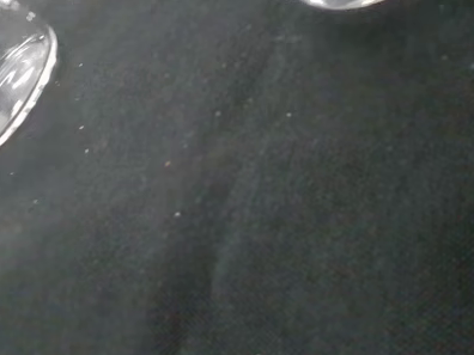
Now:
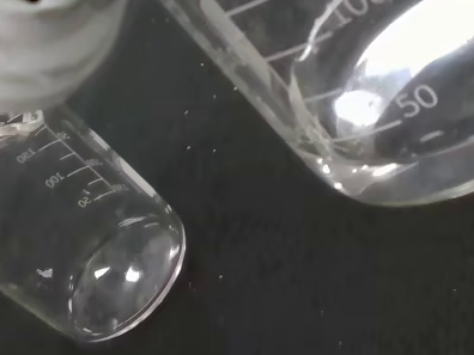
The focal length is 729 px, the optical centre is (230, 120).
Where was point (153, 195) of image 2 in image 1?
[10, 3]
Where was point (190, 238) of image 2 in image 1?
[62, 44]
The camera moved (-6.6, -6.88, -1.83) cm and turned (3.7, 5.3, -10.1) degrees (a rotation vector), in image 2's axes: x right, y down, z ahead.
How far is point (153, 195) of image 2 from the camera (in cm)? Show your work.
In image 1: (10, 3)
Lens distortion: small
With the camera's turn undone = (10, 3) rotated by (-3.7, -5.3, 10.1) degrees = (-42, 4)
Shift in x = -42 − 153 = -195 px
Pixels from centre = -42 − 230 = -272 px
Depth = (focal length × move right − pixels from centre × move ahead) ÷ shift = (729 × (-6.6) − (-272) × (-1.83)) ÷ (-195) = (-4811.4 − 497.76) ÷ (-195) = -5309.16 ÷ (-195) = 27.2 cm
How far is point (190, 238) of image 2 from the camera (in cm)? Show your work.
In image 1: (62, 44)
Lens distortion: small
With the camera's turn undone = (62, 44) rotated by (-3.7, -5.3, 10.1) degrees = (3, 55)
Shift in x = 3 − 190 = -187 px
Pixels from centre = 3 − 230 = -227 px
Depth = (focal length × move right − pixels from centre × move ahead) ÷ shift = (729 × (-6.6) − (-227) × (-1.83)) ÷ (-187) = (-4811.4 − 415.41) ÷ (-187) = -5226.81 ÷ (-187) = 28.0 cm
